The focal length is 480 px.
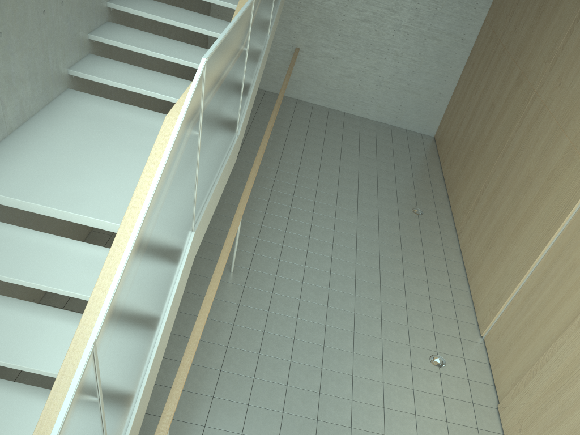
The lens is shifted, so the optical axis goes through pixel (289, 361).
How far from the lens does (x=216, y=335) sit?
4.83m

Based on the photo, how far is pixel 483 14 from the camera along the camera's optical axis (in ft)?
27.0

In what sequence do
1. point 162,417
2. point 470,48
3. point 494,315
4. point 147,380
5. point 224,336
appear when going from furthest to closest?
point 470,48 → point 494,315 → point 224,336 → point 162,417 → point 147,380

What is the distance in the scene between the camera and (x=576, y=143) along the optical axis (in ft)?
15.3

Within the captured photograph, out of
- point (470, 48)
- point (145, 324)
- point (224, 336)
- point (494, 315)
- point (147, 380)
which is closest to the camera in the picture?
point (145, 324)

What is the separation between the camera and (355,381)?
4.82 metres

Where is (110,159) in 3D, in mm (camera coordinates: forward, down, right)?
(3616, -1519, -1351)

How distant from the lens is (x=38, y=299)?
15.1ft

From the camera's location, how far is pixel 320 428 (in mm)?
4347

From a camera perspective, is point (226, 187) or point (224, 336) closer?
point (224, 336)

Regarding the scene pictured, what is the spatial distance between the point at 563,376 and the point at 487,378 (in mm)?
1219

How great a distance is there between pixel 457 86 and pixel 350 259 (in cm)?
519

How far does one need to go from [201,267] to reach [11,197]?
8.32 ft

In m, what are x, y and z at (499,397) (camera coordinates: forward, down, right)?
(5.05, 0.38, 2.20)

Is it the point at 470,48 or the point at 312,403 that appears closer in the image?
the point at 312,403

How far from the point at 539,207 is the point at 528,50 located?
270 centimetres

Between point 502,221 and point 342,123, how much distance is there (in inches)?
182

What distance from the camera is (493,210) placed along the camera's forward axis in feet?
20.3

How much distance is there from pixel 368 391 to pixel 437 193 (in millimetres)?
4834

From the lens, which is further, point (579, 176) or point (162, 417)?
point (579, 176)

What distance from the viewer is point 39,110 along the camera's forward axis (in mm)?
3873

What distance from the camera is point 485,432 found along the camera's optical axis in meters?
4.74

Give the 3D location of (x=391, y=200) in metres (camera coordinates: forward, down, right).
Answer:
(7.55, -2.53, 1.59)
